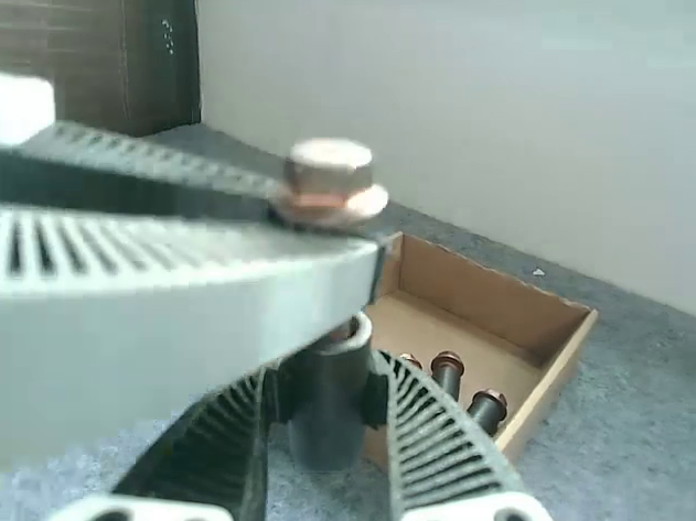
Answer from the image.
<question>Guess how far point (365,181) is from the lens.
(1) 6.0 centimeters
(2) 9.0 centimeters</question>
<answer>(2) 9.0 centimeters</answer>
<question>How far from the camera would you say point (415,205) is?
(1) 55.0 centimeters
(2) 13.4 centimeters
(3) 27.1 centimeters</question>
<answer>(1) 55.0 centimeters</answer>
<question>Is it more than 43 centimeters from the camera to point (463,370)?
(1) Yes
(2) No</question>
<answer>(2) No</answer>
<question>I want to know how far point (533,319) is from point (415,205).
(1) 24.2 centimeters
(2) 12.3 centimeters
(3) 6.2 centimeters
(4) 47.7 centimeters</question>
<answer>(1) 24.2 centimeters</answer>
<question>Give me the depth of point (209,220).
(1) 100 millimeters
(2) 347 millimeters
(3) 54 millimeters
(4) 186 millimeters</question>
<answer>(1) 100 millimeters</answer>
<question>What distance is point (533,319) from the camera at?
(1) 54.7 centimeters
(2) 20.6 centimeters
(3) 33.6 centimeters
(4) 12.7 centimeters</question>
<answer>(3) 33.6 centimeters</answer>
